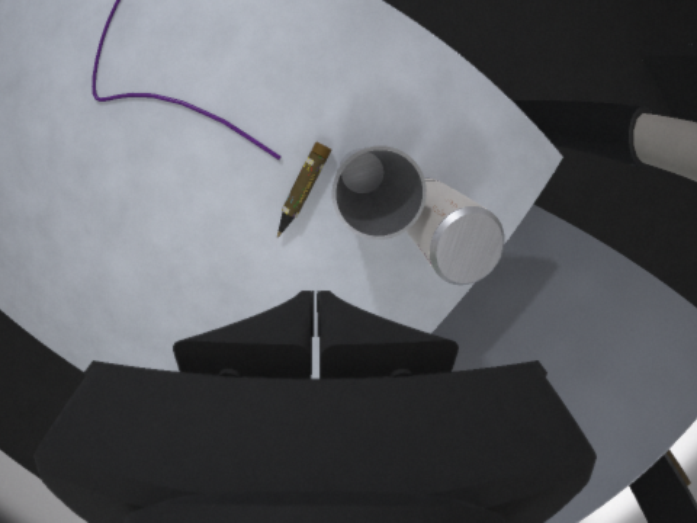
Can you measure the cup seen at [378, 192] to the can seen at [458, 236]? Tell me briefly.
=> approx 11.5 cm
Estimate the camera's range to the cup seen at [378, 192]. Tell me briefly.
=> Around 32.6 cm.
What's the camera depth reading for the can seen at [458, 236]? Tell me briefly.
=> That's 23.7 cm.
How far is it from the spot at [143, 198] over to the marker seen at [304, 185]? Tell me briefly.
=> approx 19.0 cm
